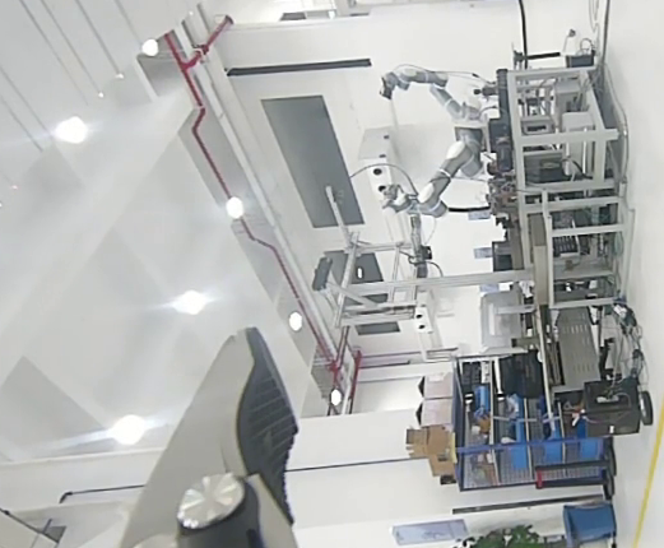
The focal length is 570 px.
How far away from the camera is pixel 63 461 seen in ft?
18.061

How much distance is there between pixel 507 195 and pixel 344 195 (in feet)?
10.195

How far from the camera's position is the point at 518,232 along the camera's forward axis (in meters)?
4.341

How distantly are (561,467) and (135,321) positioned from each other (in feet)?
13.865

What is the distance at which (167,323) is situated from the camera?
6.406 meters

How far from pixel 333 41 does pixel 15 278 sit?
364.9cm

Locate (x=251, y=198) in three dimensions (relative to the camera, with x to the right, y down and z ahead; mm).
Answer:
(-771, -848, 7197)

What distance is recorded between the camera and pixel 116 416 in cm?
597.0

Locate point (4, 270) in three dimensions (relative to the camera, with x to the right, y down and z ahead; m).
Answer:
(-2.088, -0.004, 5.046)

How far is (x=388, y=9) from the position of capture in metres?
6.263

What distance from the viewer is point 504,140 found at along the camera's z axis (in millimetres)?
4157

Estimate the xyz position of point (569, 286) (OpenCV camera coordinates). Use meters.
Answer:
(1.950, 0.099, 4.430)

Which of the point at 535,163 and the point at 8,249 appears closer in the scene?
the point at 535,163

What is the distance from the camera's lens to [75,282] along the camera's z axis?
563.7cm

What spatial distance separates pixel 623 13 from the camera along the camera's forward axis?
338.7 cm

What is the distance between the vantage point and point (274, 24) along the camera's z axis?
264.27 inches

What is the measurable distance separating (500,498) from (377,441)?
5.139ft

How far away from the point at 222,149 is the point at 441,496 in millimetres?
4380

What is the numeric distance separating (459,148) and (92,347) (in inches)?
141.11
